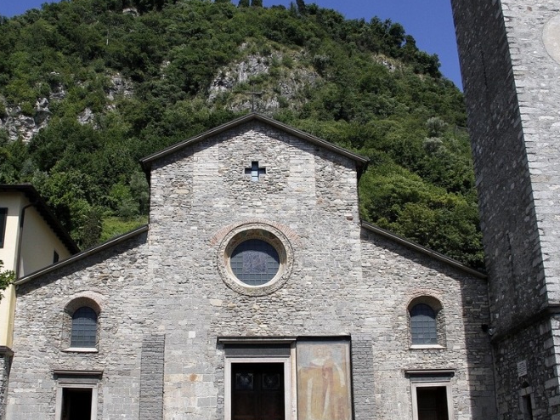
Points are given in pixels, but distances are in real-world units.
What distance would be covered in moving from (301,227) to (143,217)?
37821mm

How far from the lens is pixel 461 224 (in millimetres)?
47914

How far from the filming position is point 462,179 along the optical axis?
60109 millimetres

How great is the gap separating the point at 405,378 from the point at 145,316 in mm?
7490

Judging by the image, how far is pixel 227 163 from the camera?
21.7 meters

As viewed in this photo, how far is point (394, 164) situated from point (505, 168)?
1823 inches

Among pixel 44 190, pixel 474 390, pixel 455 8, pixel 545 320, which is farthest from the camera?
pixel 44 190

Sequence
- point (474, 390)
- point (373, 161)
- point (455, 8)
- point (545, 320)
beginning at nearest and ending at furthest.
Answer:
point (545, 320), point (474, 390), point (455, 8), point (373, 161)

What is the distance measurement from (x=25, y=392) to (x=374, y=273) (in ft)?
34.2

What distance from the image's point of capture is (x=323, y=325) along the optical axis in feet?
65.9

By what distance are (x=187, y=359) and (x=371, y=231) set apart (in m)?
6.60

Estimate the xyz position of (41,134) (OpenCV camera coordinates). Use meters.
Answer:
(-25.32, -7.99, 73.89)

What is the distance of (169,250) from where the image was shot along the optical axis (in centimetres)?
2060

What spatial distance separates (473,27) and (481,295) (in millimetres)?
8081

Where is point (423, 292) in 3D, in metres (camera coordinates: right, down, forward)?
(4.14, 2.38, 20.81)

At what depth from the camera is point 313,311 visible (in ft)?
66.4

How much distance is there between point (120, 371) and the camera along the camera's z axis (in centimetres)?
1942

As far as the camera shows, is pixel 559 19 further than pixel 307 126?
No

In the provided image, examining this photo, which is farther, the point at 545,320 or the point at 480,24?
the point at 480,24

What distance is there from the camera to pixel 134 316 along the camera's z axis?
1992cm

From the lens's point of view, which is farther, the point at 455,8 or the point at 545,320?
the point at 455,8

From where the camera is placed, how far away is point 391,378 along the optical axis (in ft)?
65.2

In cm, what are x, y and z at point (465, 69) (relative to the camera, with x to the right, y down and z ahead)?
(575, -438, 2265)
